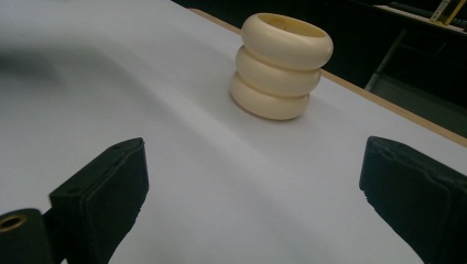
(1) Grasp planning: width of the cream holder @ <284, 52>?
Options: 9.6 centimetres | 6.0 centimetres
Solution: 9.6 centimetres
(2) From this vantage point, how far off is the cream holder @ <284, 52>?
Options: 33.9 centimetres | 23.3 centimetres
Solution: 23.3 centimetres
